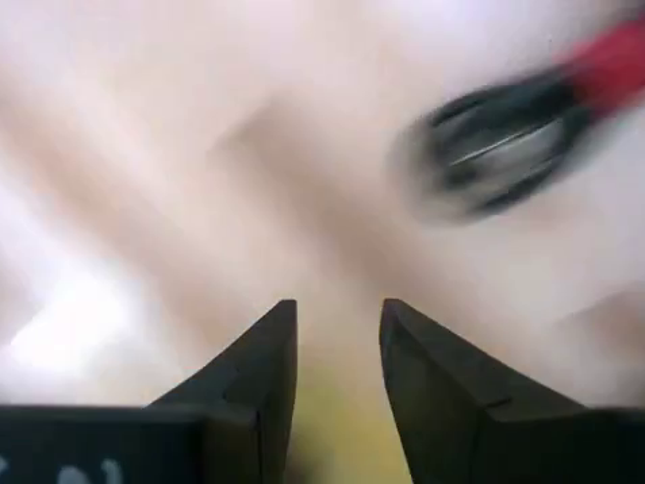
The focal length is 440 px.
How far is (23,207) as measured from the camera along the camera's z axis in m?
0.23

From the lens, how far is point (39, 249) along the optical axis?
0.787 ft

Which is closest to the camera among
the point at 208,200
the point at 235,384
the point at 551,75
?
the point at 235,384

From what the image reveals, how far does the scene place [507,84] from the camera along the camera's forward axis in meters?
0.17

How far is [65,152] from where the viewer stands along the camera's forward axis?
21.5cm

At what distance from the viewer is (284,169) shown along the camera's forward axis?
0.645ft

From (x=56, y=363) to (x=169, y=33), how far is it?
0.21 meters

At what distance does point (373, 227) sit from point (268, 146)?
0.06m

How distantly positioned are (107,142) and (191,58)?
0.199 ft

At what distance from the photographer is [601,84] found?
0.520ft

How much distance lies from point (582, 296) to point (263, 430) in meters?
0.18

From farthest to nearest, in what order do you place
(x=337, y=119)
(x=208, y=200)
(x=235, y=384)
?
(x=208, y=200) → (x=337, y=119) → (x=235, y=384)

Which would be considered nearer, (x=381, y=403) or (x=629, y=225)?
(x=629, y=225)

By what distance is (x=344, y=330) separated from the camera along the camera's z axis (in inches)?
8.63

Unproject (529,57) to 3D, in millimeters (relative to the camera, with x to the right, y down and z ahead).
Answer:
(75, -67, 165)

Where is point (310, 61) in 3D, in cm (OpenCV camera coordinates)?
(-0.5, -7.3, 17.9)

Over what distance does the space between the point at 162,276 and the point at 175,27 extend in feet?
0.40

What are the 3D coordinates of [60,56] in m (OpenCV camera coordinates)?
(-0.122, -0.087, 0.198)

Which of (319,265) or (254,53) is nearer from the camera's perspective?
(254,53)

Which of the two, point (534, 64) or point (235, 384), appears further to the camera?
point (534, 64)

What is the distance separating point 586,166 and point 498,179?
3.1cm

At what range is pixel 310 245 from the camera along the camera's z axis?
207 mm

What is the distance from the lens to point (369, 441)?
0.24m
